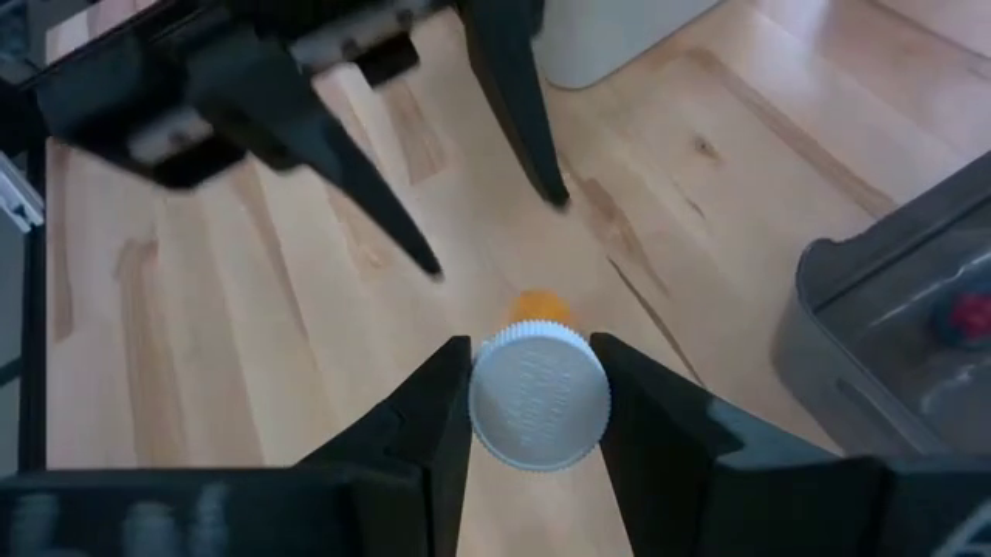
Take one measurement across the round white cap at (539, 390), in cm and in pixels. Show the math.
Real size ~ 2.7 cm
Edge pixels: (539, 321), (539, 471)
Size in pixels = 471 - 321 = 150 px
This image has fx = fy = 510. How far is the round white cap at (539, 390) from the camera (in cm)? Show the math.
Distance from the camera = focal length * real size / size in pixels = 510 * 2.7 / 150 = 9.2 cm
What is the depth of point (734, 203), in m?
0.270
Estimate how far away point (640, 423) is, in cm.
7.9
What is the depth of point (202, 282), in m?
0.347
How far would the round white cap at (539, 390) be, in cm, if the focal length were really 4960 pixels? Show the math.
Distance from the camera = focal length * real size / size in pixels = 4960 * 2.7 / 150 = 89.3 cm
